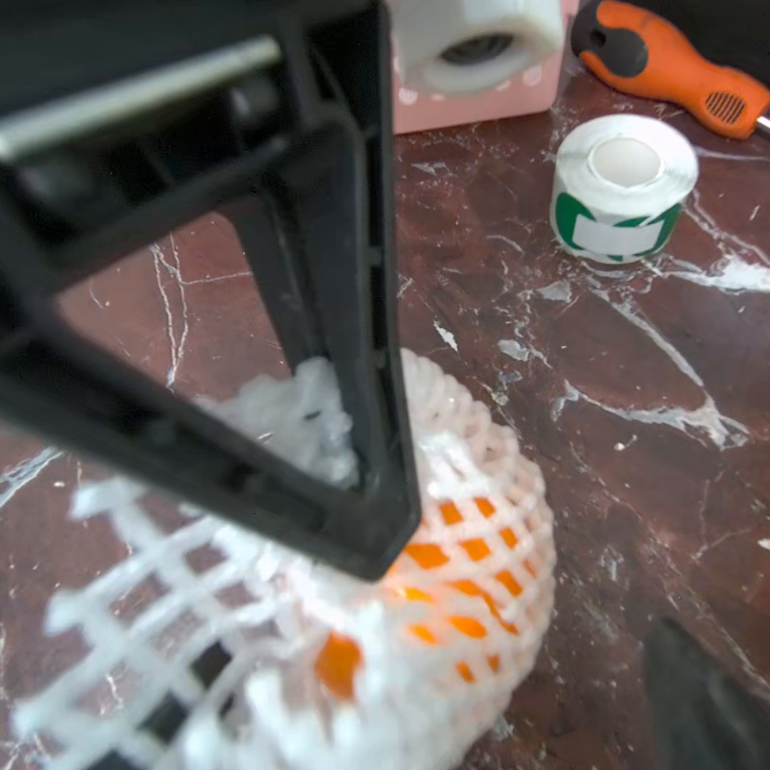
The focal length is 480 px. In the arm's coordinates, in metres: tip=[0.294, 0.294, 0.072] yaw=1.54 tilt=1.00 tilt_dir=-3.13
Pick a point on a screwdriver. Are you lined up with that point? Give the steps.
Screwdriver: at (676, 72)
Where the gripper would land if lowered straight down: (441, 644)
Gap right in the image ≈ 0.107 m
Gap up in the image ≈ 0.222 m
Image right, in the arm's axes = (cos(yaw), sin(yaw)) = (cos(1.54), sin(1.54)) = (0.031, 1.000)
Image up, in the arm's axes = (-sin(yaw), cos(yaw)) = (-1.000, 0.031)
Move = gap right × image right + gap up × image up = 0.107 × (0.031, 1.000) + 0.222 × (-1.000, 0.031) = (-0.219, 0.114) m
New position = tip + move = (0.294, 0.294) + (-0.219, 0.114) = (0.075, 0.408) m
Distance to move = √((-0.219)² + 0.114²) = 0.247 m
Lined up (within 0.02 m)? 0.247 ≥ 0.02, so no
